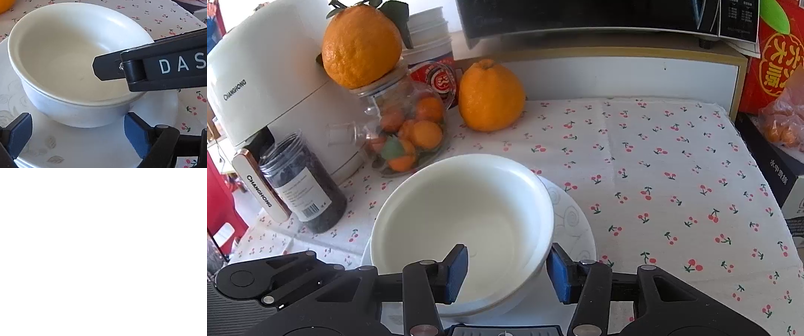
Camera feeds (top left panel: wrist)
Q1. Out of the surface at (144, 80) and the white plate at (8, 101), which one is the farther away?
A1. The more distant is the white plate at (8, 101).

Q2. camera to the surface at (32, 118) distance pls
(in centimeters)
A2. Close to 17.3 centimeters.

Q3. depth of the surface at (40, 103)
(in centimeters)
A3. Close to 12.8 centimeters.

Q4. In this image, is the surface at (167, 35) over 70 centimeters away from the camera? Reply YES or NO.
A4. NO.

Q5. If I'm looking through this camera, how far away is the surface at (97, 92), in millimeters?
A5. Its depth is about 169 millimeters.

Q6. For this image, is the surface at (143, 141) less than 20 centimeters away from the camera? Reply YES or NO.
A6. YES.

